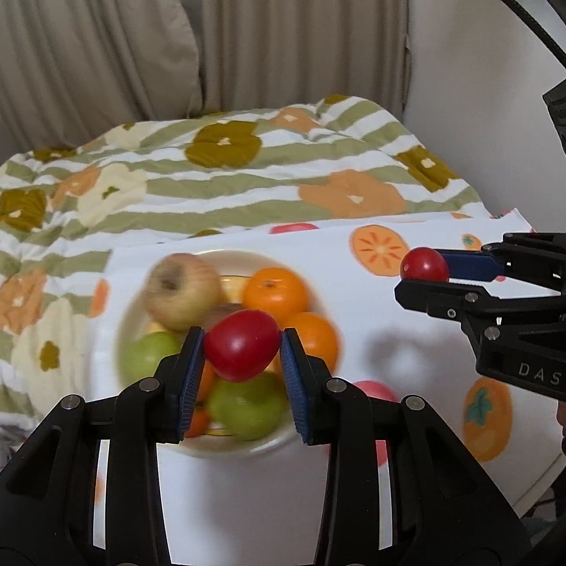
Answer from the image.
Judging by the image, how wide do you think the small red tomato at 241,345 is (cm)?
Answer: 3 centimeters
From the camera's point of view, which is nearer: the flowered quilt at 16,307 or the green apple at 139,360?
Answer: The green apple
